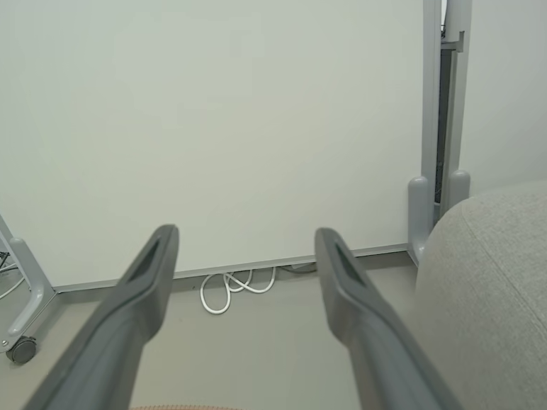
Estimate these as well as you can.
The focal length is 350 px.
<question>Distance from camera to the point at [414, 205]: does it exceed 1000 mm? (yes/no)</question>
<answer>No</answer>
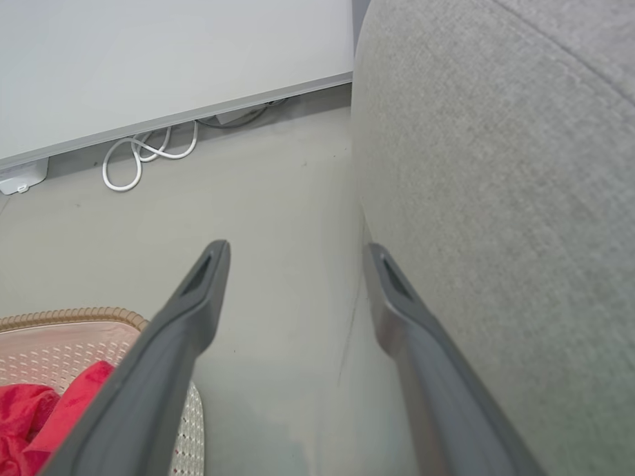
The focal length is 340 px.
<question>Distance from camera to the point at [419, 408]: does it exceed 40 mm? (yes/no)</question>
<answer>Yes</answer>
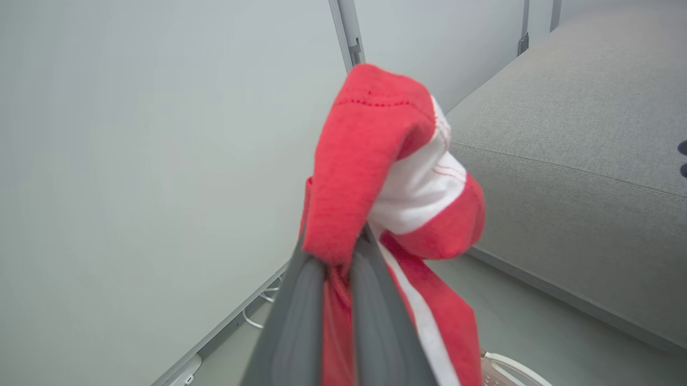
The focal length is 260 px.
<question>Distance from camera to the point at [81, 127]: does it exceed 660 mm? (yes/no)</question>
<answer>No</answer>
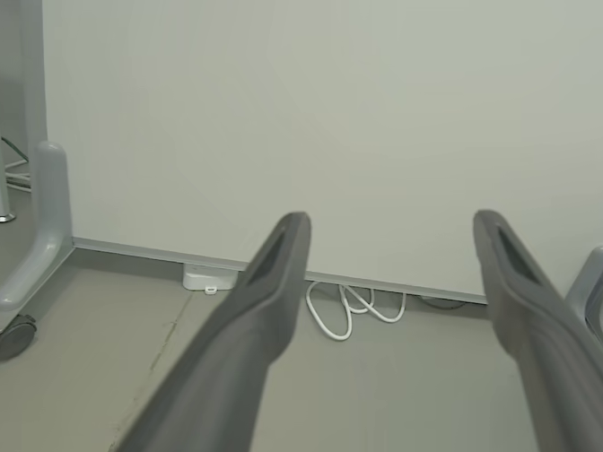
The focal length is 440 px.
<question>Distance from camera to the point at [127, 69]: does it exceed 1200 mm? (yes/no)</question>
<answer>No</answer>
